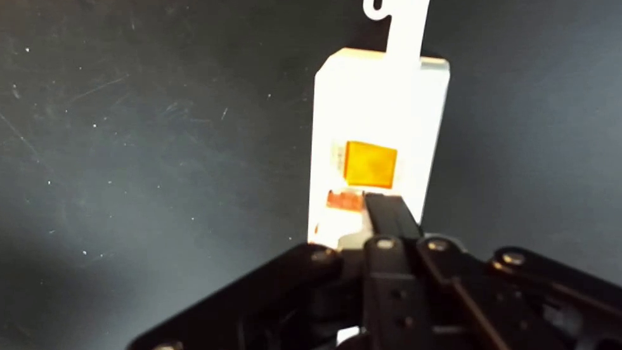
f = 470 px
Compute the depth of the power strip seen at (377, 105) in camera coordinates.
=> It's about 7.5 inches away.
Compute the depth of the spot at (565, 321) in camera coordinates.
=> It's about 4.3 inches away.
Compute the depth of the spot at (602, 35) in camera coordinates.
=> It's about 7.2 inches away.
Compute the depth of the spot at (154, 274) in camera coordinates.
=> It's about 13.3 inches away.
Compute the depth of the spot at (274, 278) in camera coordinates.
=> It's about 4.3 inches away.
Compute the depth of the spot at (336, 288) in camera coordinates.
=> It's about 4.8 inches away.
